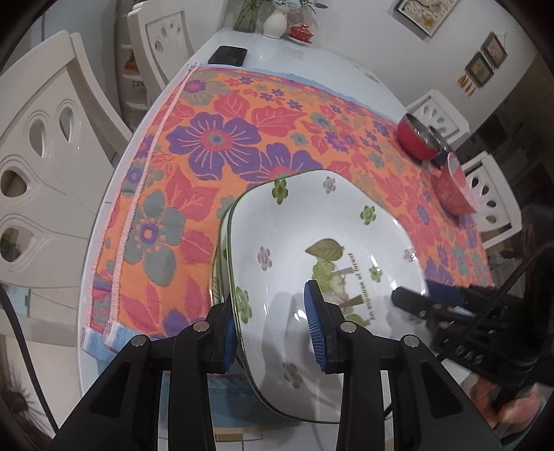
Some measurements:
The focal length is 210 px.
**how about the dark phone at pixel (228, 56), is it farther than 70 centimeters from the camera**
no

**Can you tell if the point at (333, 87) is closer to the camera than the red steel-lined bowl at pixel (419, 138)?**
no

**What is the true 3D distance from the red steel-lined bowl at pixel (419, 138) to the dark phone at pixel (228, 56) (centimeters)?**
46.6 centimeters

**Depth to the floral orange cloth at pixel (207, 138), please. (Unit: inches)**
8.8 inches

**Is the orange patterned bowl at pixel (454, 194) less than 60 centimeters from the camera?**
yes

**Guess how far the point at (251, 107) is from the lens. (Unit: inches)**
11.0 inches

